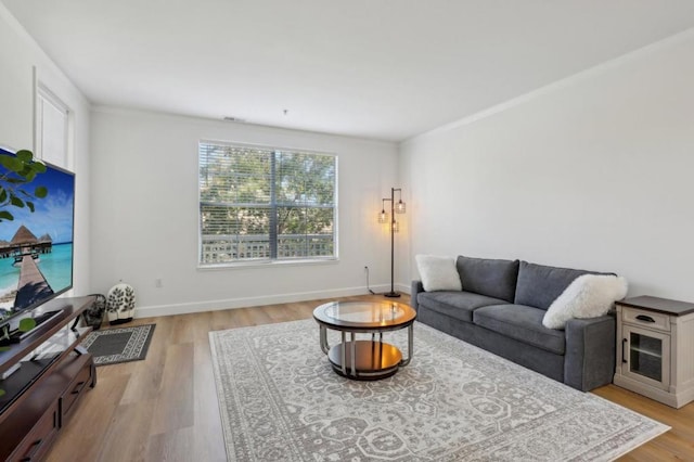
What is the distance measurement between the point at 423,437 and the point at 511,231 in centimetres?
285

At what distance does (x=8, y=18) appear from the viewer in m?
2.42

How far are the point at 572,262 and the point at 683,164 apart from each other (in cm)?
119

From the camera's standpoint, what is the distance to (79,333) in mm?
2459

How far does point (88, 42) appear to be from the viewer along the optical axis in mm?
2793

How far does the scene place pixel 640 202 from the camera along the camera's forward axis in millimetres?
2879

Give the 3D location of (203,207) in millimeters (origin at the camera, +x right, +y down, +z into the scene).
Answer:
(-2015, -327, 4801)

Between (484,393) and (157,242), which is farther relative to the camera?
(157,242)

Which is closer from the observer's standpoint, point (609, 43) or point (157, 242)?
point (609, 43)

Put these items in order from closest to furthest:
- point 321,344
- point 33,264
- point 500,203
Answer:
point 33,264 < point 321,344 < point 500,203

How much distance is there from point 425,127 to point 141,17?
12.4 ft

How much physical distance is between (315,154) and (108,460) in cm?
451

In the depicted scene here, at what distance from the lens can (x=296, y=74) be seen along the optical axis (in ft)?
10.9

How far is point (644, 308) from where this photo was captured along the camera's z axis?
8.03 ft

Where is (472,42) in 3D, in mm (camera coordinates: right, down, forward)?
(1010, -1517, 2760)

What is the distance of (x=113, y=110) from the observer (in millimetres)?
4273

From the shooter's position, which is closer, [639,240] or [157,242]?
[639,240]

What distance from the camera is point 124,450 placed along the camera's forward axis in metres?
1.87

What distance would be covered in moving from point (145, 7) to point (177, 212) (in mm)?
2767

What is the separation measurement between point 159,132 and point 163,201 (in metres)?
0.90

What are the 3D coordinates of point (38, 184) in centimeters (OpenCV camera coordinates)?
(-190, -28, 211)

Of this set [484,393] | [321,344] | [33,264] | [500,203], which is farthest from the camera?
[500,203]

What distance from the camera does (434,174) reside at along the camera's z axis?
17.3ft
